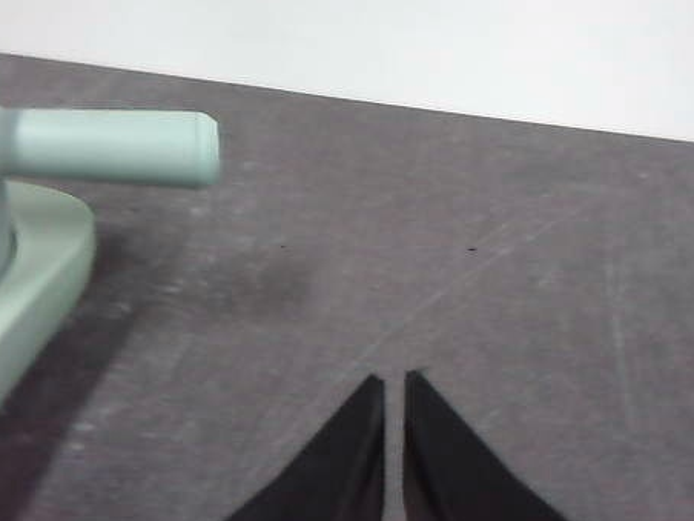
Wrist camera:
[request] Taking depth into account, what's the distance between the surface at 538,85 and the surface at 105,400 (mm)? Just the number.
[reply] 537
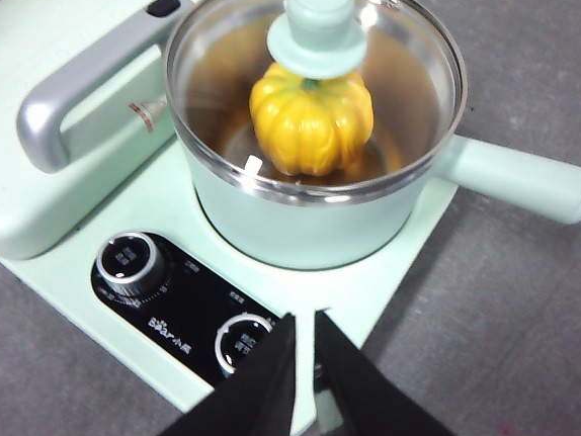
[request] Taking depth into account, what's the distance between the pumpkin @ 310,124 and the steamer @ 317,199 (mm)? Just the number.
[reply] 80
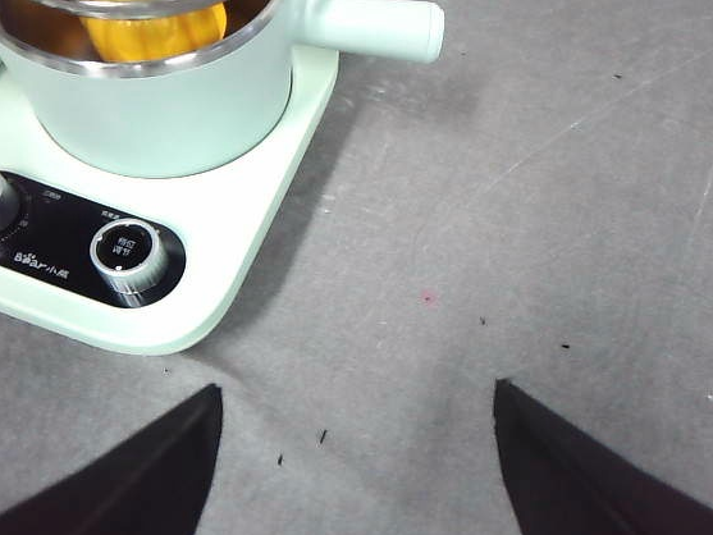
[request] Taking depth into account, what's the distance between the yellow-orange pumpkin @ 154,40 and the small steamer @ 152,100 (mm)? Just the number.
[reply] 68
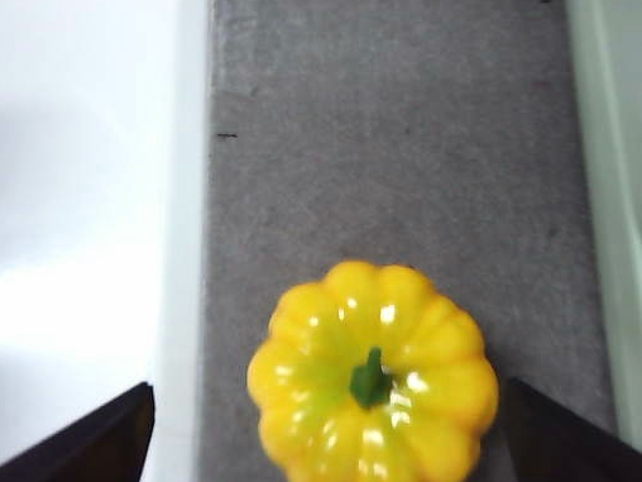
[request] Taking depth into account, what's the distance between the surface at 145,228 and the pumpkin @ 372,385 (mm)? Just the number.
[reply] 123
